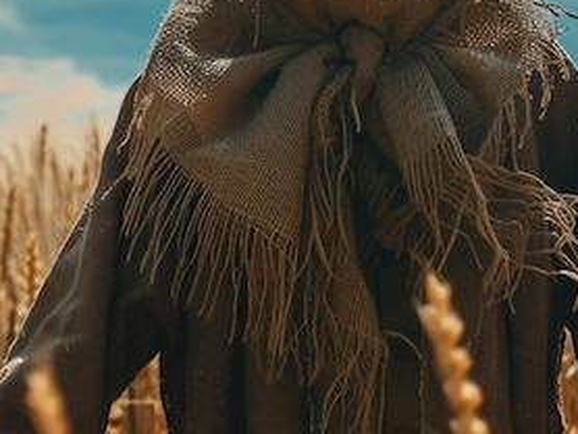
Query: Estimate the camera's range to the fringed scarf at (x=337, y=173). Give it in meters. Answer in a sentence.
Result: The fringed scarf at (x=337, y=173) sits about 2.28 meters away.
